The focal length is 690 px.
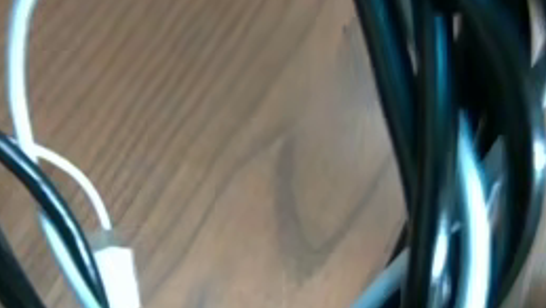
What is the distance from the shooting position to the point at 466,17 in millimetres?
83

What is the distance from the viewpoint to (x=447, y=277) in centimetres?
8.2

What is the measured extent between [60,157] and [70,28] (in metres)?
0.049

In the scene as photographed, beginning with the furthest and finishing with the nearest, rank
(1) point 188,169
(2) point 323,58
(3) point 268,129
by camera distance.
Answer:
(2) point 323,58 → (3) point 268,129 → (1) point 188,169

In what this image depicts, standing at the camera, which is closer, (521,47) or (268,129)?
(521,47)

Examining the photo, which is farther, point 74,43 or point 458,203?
point 74,43

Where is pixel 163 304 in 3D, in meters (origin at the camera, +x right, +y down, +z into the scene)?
(-0.040, 0.055, 0.242)

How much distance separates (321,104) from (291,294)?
8.8 centimetres

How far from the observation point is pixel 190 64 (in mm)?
278

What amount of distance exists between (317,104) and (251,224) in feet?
0.226

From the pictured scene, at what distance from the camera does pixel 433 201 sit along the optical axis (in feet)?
0.268

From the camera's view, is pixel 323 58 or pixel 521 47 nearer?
pixel 521 47

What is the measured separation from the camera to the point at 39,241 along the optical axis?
0.726 ft

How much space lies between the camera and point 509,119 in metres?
0.082

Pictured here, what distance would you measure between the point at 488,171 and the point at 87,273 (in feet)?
0.279

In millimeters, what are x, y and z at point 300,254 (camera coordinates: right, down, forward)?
(11, 42, 286)

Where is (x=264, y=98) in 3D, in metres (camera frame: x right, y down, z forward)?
(-0.004, -0.023, 0.296)

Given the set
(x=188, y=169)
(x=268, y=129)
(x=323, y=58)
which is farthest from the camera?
(x=323, y=58)

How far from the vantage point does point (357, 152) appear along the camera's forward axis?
0.320 m

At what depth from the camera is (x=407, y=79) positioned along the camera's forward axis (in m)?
0.086

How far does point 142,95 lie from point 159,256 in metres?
0.061

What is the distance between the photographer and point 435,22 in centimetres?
8.4

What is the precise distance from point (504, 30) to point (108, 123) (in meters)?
0.188
